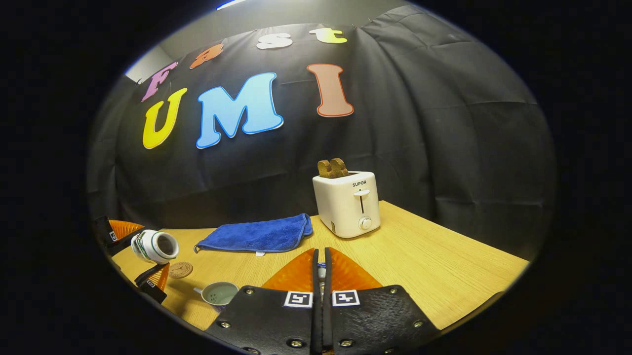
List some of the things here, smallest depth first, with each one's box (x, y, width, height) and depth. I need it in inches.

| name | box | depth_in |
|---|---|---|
| white toaster | [313, 171, 68, 67] | 13.1 |
| blue towel | [194, 213, 119, 40] | 15.0 |
| blue letter M | [196, 72, 87, 77] | 19.6 |

